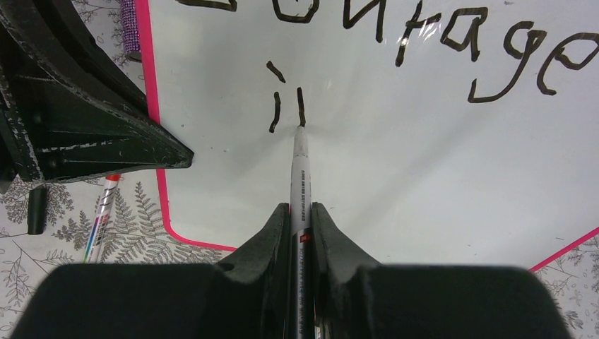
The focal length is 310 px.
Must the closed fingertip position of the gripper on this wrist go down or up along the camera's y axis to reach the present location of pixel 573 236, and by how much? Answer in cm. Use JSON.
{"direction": "down", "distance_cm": 3.5}

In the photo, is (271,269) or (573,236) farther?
(573,236)

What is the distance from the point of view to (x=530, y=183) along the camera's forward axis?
0.697 ft

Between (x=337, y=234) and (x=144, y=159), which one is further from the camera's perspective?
(x=144, y=159)

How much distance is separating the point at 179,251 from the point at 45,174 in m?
0.158

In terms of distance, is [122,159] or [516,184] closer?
[122,159]

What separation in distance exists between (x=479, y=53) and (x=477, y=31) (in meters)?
0.011

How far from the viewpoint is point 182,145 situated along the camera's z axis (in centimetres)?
19.6

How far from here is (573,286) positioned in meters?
0.381

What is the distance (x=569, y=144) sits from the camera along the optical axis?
18.8 centimetres

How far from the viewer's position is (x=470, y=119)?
0.579 ft

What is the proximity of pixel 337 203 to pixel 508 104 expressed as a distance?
0.127 meters

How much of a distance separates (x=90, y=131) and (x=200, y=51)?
77 millimetres

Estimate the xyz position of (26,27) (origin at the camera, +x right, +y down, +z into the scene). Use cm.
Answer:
(-11.3, -6.0, 12.4)

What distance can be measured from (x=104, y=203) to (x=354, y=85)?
25.2 centimetres

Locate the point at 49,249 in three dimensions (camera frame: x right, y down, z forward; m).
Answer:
(-0.236, 0.071, 0.281)

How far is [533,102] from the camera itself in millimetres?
167

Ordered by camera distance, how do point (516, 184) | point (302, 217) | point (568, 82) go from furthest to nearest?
point (516, 184) → point (568, 82) → point (302, 217)

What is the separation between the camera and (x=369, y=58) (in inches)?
6.06

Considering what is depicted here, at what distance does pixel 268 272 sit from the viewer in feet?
0.227

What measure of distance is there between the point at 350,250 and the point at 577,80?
163mm

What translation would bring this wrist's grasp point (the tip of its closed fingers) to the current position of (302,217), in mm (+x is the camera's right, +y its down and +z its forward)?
(1, 1, -17)

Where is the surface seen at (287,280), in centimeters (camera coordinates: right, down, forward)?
(-0.5, 3.7, 10.6)

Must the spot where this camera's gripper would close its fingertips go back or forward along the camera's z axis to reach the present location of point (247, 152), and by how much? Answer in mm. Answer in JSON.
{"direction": "forward", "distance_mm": 53}

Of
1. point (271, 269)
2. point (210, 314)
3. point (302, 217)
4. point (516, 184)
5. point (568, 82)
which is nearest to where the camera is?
point (210, 314)

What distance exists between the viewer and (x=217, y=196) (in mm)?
235

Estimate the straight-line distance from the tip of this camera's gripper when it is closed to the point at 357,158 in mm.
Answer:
70
